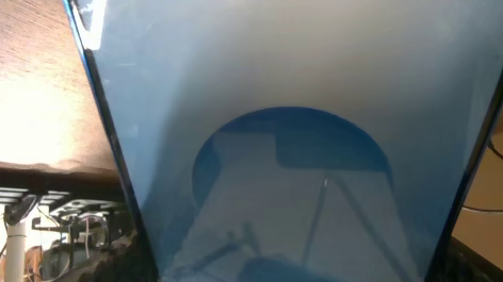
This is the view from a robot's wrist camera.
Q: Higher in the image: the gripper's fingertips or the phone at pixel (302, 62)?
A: The phone at pixel (302, 62).
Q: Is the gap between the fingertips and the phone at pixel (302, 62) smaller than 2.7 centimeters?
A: No.
